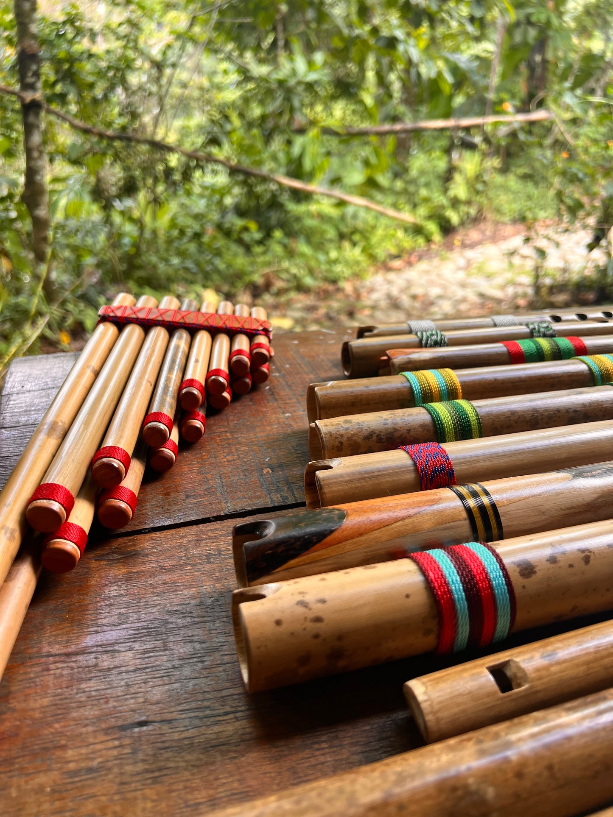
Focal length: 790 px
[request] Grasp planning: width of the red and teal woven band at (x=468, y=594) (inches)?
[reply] 1.2 in
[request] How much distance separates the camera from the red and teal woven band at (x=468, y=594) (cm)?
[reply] 30.3 cm
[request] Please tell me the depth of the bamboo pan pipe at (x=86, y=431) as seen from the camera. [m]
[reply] 0.391 m
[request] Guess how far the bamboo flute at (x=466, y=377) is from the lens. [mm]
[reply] 447 mm
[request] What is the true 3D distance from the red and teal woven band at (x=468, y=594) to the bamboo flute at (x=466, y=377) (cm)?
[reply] 17.1 cm
